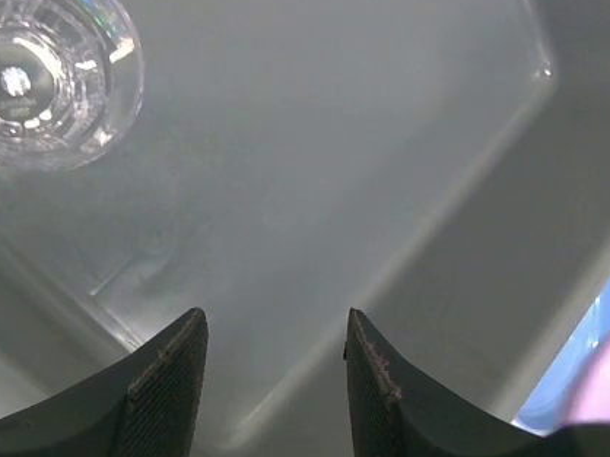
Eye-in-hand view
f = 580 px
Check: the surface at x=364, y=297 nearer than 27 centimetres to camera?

No

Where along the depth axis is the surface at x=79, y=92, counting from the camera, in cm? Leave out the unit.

30.9

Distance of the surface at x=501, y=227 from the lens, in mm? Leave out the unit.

443

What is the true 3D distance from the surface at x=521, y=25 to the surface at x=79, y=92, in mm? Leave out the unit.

377

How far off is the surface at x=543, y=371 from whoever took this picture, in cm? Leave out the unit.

35.5

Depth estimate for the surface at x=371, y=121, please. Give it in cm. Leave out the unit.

42.4

